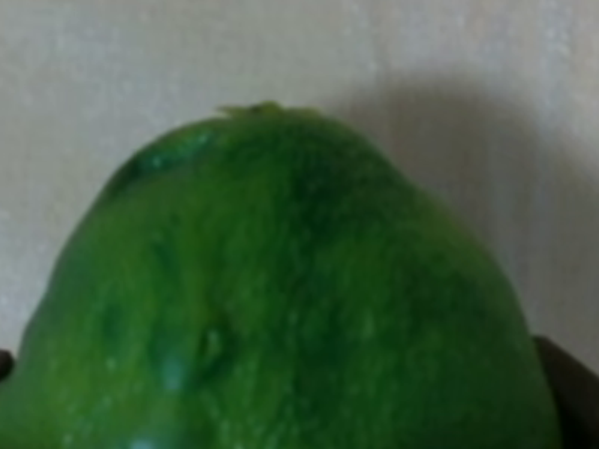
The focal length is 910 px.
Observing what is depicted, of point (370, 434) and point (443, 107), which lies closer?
point (370, 434)

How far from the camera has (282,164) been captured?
0.285 feet

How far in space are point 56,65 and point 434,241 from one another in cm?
6.6

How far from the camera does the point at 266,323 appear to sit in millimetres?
79

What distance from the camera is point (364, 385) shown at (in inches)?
3.14

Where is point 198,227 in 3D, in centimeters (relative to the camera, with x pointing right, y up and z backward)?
(-0.9, 0.0, -8.3)

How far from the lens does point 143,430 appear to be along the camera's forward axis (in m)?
0.078

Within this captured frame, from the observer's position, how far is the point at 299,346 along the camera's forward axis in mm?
79

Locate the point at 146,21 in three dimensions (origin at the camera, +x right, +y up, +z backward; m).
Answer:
(-0.021, 0.028, -0.126)

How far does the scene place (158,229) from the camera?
0.084m

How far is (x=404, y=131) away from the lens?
129 mm

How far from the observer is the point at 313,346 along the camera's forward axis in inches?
3.13

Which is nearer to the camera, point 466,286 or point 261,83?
point 466,286

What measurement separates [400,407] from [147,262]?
0.026m

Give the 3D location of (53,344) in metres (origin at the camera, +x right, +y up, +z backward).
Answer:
(-0.023, -0.011, -0.085)

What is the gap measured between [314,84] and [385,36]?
0.038ft

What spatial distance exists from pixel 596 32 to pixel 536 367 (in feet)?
0.170

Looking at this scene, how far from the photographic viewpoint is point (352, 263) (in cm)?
8.3

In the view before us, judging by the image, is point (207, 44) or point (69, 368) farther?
point (207, 44)

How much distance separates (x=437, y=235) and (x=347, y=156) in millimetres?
12
